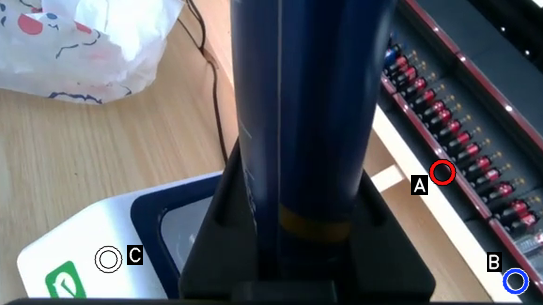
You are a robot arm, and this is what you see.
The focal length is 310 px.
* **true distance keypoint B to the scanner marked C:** 201.9cm.
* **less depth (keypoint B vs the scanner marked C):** The scanner marked C.
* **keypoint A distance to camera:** 182.2cm.
